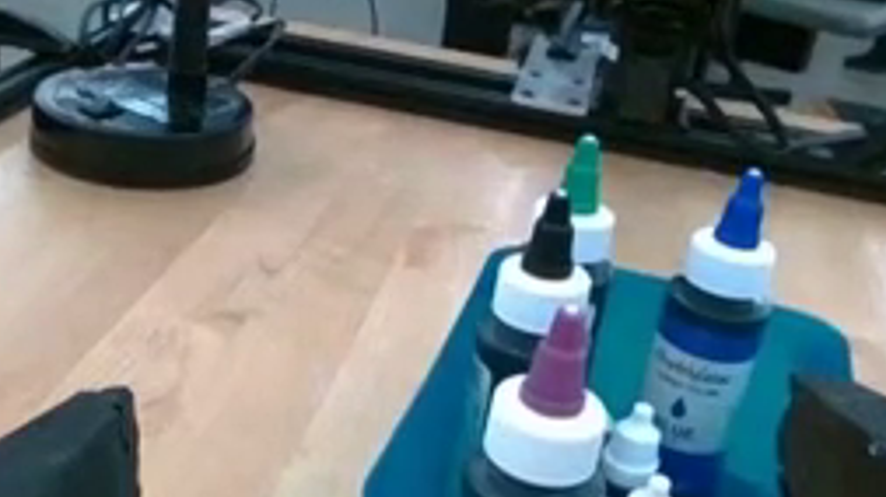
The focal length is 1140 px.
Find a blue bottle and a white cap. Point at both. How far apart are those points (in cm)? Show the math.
Blue bottle: at (712, 320), depth ≈ 36.4 cm
White cap: at (541, 446), depth ≈ 28.0 cm
Gap across the image ≈ 7.3 cm
Depth gap = 36.4 - 28.0 = 8.4 cm
Total distance = √(gap across the image² + depth gap²) = √(7.3² + 8.4²) = 11.1 cm
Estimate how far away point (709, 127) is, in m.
0.77
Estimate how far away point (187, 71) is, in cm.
64.0
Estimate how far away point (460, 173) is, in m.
0.69
